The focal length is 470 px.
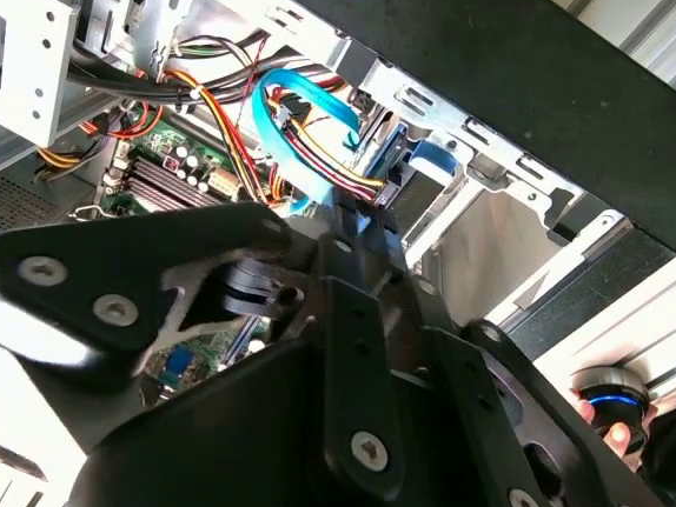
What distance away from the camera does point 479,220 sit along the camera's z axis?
0.313 m

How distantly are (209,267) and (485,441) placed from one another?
61mm

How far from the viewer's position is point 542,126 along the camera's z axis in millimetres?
141

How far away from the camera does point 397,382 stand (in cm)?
9.1

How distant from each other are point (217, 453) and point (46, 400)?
25 mm

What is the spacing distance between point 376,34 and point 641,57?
9.12 inches

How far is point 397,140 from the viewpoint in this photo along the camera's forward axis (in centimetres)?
17.8

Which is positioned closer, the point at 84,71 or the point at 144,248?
the point at 144,248

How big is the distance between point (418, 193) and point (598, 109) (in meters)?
0.067

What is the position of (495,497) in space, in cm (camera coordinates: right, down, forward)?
(2.2, 3.5, 6.6)

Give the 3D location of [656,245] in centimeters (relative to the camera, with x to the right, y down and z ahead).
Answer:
(10.7, -0.3, 15.7)

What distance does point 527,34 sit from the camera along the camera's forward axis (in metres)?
0.128

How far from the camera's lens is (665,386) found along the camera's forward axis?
1.406 ft

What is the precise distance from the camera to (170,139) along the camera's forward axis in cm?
33.8

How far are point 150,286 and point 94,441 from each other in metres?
0.026

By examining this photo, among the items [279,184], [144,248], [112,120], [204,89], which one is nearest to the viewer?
[144,248]

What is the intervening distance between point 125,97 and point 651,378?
0.483 m

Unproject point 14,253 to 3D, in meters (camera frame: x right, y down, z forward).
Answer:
(-0.050, 0.000, 0.069)

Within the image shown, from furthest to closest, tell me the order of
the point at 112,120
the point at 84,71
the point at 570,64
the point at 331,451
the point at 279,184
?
the point at 112,120 → the point at 279,184 → the point at 84,71 → the point at 570,64 → the point at 331,451

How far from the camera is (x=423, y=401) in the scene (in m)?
0.089

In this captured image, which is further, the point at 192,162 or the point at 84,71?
the point at 192,162

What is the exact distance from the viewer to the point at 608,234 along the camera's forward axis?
164mm

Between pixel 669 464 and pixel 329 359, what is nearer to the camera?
pixel 329 359
